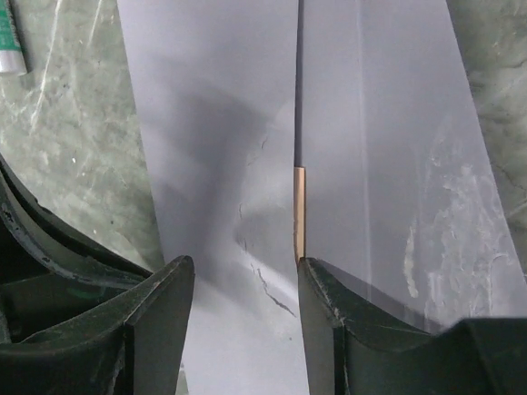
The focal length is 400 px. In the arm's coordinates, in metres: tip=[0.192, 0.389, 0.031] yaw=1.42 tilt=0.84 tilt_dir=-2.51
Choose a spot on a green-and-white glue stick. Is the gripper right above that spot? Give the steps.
Green-and-white glue stick: at (3, 54)
Spot straight below the gripper: (269, 253)
Error right in the picture ≈ -0.177 m
Error up in the picture ≈ 0.083 m
Picture right, in the arm's axes = (cos(yaw), sin(yaw)) = (cos(1.42), sin(1.42)) = (0.150, 0.989)
Picture up, in the arm's axes = (-sin(yaw), cos(yaw)) = (-0.989, 0.150)
Move = error right × picture right + error up × picture up = -0.177 × (0.150, 0.989) + 0.083 × (-0.989, 0.150) = (-0.109, -0.163) m
Target = tip + move = (0.192, 0.389) + (-0.109, -0.163) = (0.083, 0.226) m
Length of the move = √((-0.109)² + (-0.163)²) = 0.196 m
Lined up (within 0.02 m)? 0.196 ≥ 0.02, so no
